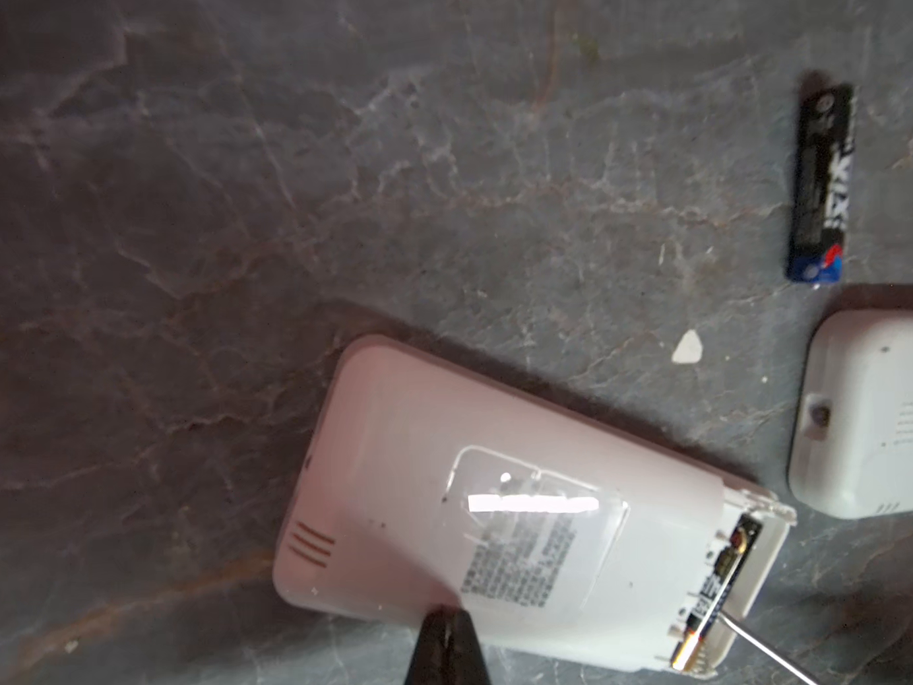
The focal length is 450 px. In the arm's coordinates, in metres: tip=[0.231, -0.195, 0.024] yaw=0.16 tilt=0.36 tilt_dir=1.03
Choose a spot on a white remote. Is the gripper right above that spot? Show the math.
White remote: at (433, 511)
Spot straight below the gripper: (425, 589)
Offset right in the image ≈ -0.002 m
Offset up in the image ≈ 0.028 m
Image right, in the arm's axes = (cos(yaw), sin(yaw)) = (cos(0.16), sin(0.16)) = (0.987, 0.159)
Image up, in the arm's axes = (-sin(yaw), cos(yaw)) = (-0.159, 0.987)
Move = offset right × image right + offset up × image up = -0.002 × (0.987, 0.159) + 0.028 × (-0.159, 0.987) = (-0.006, 0.027) m
Goal = tip + move = (0.231, -0.195) + (-0.006, 0.027) = (0.225, -0.168) m
Length of the move = √((-0.006)² + 0.027²) = 0.028 m
Lined up (within 0.02 m)? 0.028 ≥ 0.02, so no
